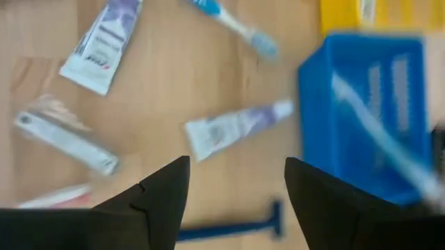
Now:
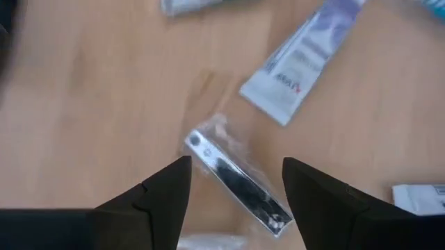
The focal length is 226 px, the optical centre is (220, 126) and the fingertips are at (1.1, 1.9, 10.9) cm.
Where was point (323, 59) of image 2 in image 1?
[120, 42]
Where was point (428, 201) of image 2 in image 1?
[202, 130]
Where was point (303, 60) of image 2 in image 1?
[105, 44]
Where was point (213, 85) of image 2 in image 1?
[33, 70]
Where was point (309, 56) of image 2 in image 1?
[108, 40]
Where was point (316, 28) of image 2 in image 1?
[107, 18]
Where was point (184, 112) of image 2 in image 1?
[9, 97]
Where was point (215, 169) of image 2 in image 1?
[51, 140]
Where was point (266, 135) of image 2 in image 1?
[91, 105]
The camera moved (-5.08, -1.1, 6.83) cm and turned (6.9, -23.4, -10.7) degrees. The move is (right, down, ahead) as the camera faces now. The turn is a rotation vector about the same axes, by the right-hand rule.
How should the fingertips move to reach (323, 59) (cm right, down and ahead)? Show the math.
In image 1: (120, 42)
Lens distortion: small
With the camera's turn undone = (120, 42) rotated by (-6.9, 23.4, 10.7) degrees = (232, 70)
Shift in x = 232 − 323 = -91 px
Pixels from centre = 232 − 220 = 12 px
Depth = (focal length × move right − pixels from centre × move ahead) ÷ shift = (226 × (-5.08) − 12 × 6.83) ÷ (-91) = (-1148.08 − 81.96) ÷ (-91) = -1230.04 ÷ (-91) = 13.5 cm
Right of the camera = (x − centre x) × depth ÷ focal length = (323 − 220) × 13.5 ÷ 226 = 6.2 cm
Down from the camera = (y − centre y) × depth ÷ focal length = (59 − 126) × 13.5 ÷ 226 = -4.0 cm
Offset = (right, down, depth) − fingertips = (6.2, -4.0, 13.5) − (1.1, 1.9, 10.9) = (5.1, -5.9, 2.6) cm
Would the fingertips close on that exact spot? no
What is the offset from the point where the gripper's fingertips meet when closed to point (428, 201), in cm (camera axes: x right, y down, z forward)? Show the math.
In image 1: (202, 130)
Lens distortion: small
With the camera's turn undone = (202, 130) rotated by (-6.9, 23.4, 10.7) degrees = (294, 164)
Shift in x = 294 − 428 = -134 px
Pixels from centre = 294 − 220 = 74 px
Depth = (focal length × move right − pixels from centre × move ahead) ÷ shift = (226 × (-5.08) − 74 × 6.83) ÷ (-134) = (-1148.08 − 505.42) ÷ (-134) = -1653.5 ÷ (-134) = 12.3 cm
Right of the camera ≈ 11.5 cm
Down from the camera ≈ 4.2 cm
Offset = (right, down, depth) − fingertips = (11.5, 4.2, 12.3) − (1.1, 1.9, 10.9) = (10.4, 2.3, 1.4) cm
Would the fingertips close on that exact spot? no
